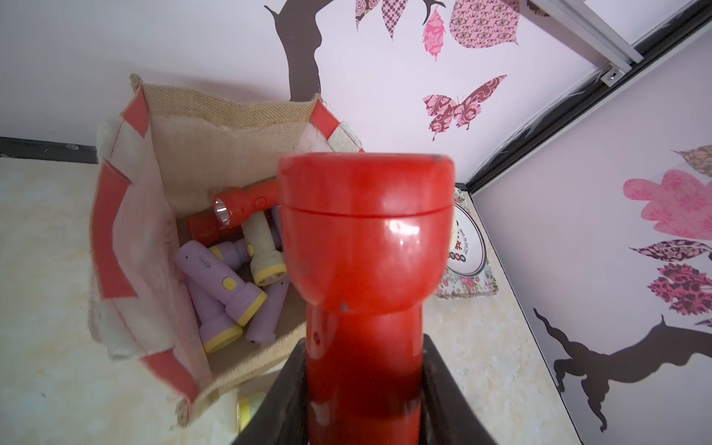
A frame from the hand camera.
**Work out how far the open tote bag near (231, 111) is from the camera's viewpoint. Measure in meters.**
It's 0.24 m away.

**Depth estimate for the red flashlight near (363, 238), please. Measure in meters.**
About 0.06 m from the camera.

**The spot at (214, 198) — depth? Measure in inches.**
About 13 in from the camera.

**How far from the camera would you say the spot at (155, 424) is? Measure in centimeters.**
That's 28 cm.

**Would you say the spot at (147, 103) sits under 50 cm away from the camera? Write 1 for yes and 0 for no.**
1

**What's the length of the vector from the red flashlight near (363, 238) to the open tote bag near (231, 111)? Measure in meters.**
Straight line: 0.25 m.

